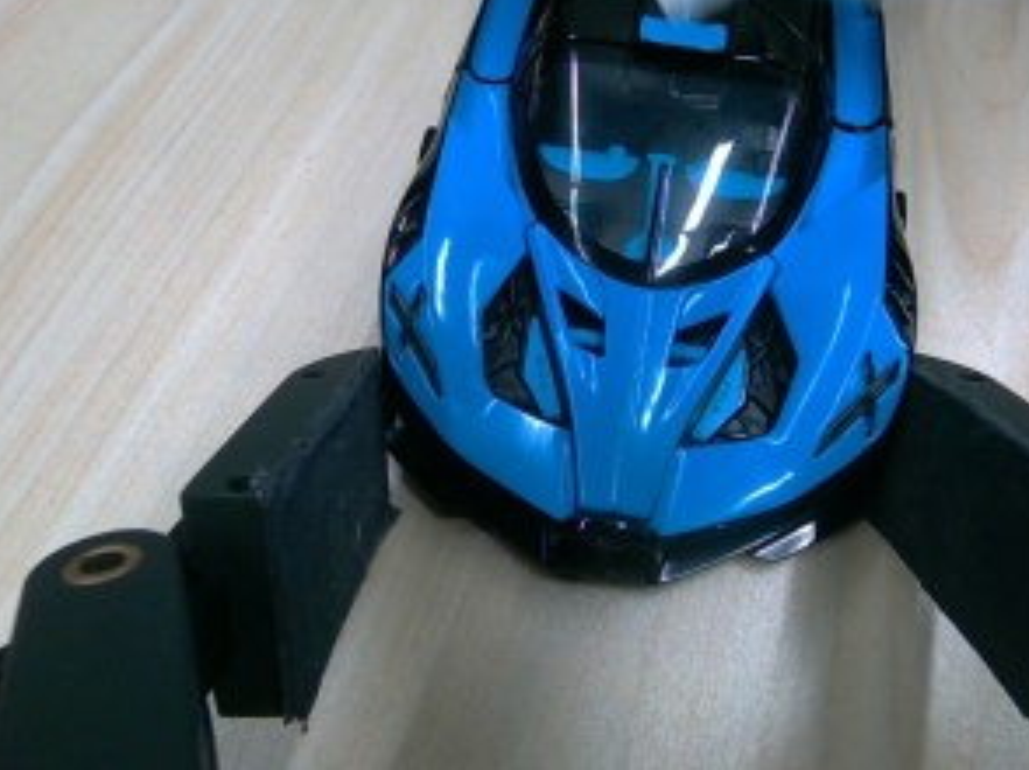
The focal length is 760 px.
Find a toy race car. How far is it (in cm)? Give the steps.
Position in the image: (649, 274)
Endpoints: (590, 576), (709, 18)
Size in pixels = √((709 − 590)² + (576 − 18)²) = 571 px
Actual size ≈ 7.0 cm
Depth = focal length × actual size / size in pixels = 760 × 7.0 / 571 = 9.3 cm
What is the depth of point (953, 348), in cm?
11.7
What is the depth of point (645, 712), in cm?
9.3
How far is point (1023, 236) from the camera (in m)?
0.127
